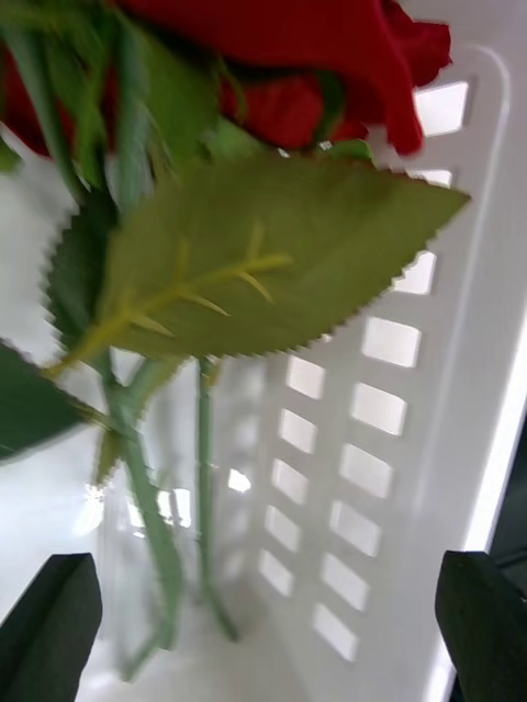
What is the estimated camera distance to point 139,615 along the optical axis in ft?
0.665

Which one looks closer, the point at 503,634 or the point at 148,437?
the point at 503,634

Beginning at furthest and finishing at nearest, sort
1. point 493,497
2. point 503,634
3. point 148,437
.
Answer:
point 148,437, point 493,497, point 503,634

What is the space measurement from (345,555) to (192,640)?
10.3 centimetres

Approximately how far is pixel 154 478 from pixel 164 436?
0.071ft

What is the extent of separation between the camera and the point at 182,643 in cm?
22.0

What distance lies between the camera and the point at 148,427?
180 millimetres

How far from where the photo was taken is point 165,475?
19.1 centimetres

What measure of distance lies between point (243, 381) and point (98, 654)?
0.142 m

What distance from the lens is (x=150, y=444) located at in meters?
0.183

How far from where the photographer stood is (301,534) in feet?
0.676

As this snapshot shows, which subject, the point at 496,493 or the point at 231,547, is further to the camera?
the point at 231,547

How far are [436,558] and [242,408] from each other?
10.1 cm

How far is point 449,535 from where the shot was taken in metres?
0.141

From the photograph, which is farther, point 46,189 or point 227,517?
point 227,517

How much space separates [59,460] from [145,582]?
0.078 m

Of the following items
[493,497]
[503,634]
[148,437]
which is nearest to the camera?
[503,634]

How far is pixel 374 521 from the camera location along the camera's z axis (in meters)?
0.169

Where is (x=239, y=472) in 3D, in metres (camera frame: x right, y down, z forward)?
(-0.009, 0.059, 0.214)

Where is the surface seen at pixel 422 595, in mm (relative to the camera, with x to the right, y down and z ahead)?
(58, 86, 151)

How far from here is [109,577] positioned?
0.189 meters

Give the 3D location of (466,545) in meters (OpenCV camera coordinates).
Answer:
(0.066, 0.061, 0.136)

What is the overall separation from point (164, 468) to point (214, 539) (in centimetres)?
5.4
